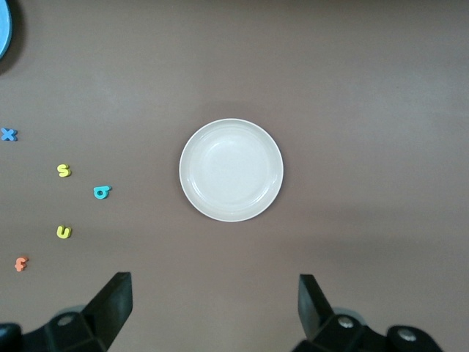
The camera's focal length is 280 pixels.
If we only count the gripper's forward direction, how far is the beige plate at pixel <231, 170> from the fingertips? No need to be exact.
40 cm

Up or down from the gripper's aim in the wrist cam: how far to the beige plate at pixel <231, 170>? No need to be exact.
up: 3 cm

